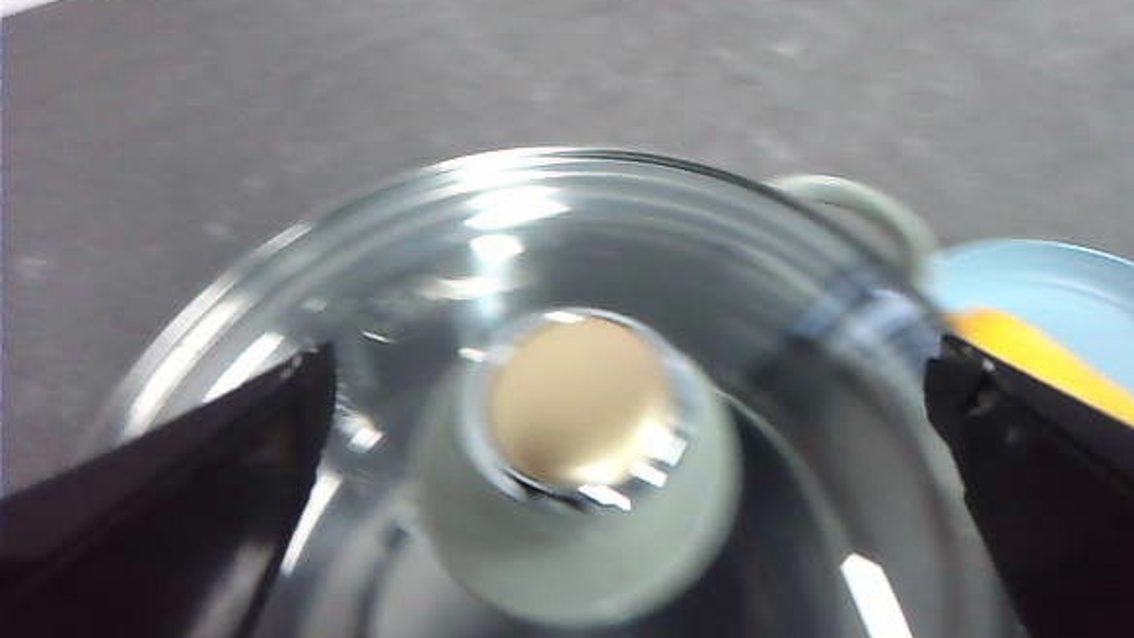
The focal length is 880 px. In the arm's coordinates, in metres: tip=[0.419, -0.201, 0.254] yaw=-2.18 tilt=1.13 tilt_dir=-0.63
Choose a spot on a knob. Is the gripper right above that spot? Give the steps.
Knob: pixel (580, 401)
Where the gripper would land: (629, 537)
Gap right in the image ~ -0.010 m
Gap up in the image ~ 0.020 m
Image right, in the arm's axes = (cos(yaw), sin(yaw)) = (cos(-2.18), sin(-2.18)) = (-0.572, -0.820)
Image up, in the arm's axes = (-sin(yaw), cos(yaw)) = (0.820, -0.572)
Move = gap right * image right + gap up * image up = -0.010 * (-0.572, -0.820) + 0.020 * (0.820, -0.572) = (0.022, -0.003) m
New position = tip + move = (0.419, -0.201) + (0.022, -0.003) = (0.441, -0.204) m
Length of the move = sqrt(0.022**2 + (-0.003)**2) = 0.022 m
Lined up (within 0.02 m)? 0.022 >= 0.02, so no
